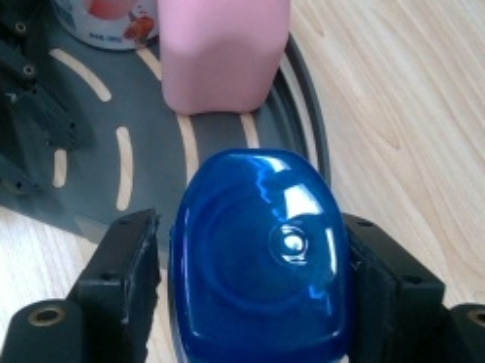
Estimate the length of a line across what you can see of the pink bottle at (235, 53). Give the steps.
True span ~ 6.2 cm
Edges: (160, 53), (281, 53)
Span in the image = 281 - 160 = 121 px
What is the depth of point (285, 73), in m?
0.271
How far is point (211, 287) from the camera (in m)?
0.068
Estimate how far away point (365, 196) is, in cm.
26.2
